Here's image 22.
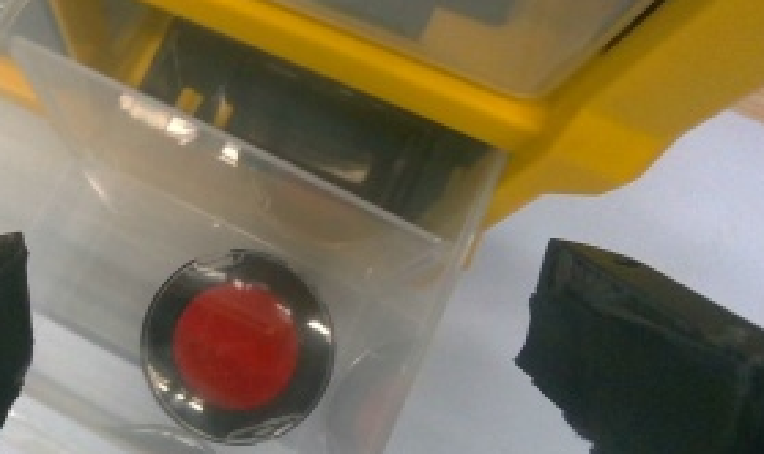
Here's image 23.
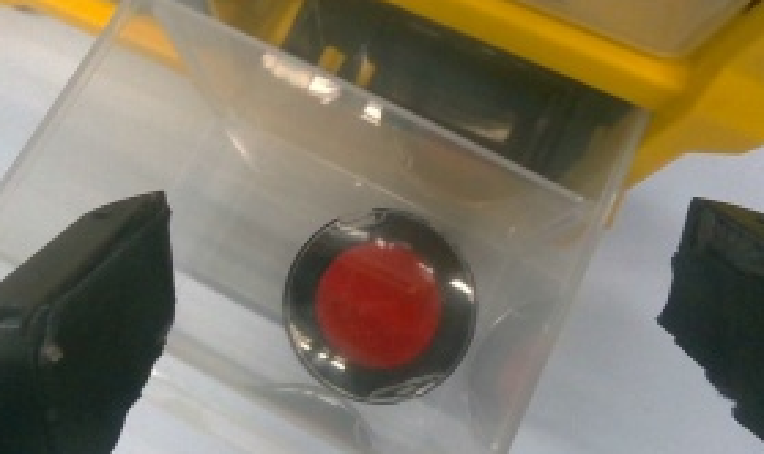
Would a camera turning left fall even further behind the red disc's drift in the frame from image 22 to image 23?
yes
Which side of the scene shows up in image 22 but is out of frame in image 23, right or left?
right
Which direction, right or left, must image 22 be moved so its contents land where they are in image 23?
right
